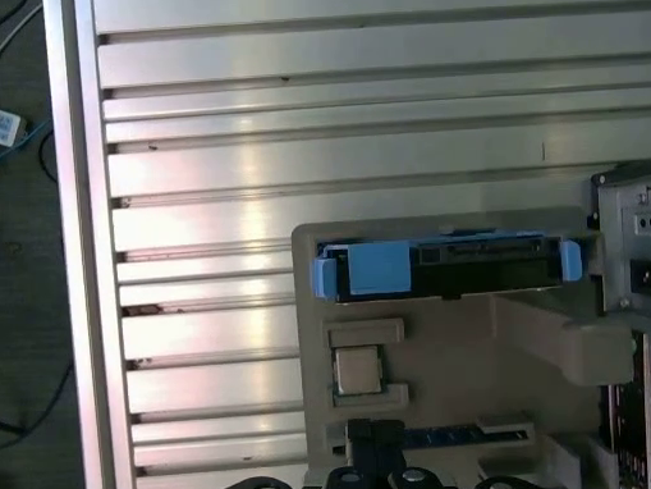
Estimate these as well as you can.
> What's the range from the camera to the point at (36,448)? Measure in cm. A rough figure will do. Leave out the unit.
121
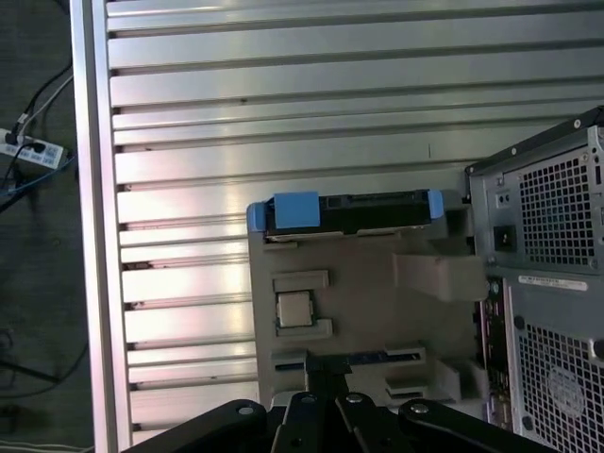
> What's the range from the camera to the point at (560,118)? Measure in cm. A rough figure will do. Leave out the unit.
39
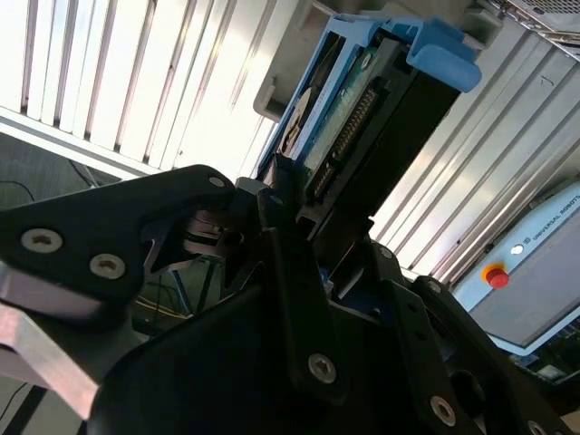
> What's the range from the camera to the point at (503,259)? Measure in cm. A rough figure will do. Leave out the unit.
53
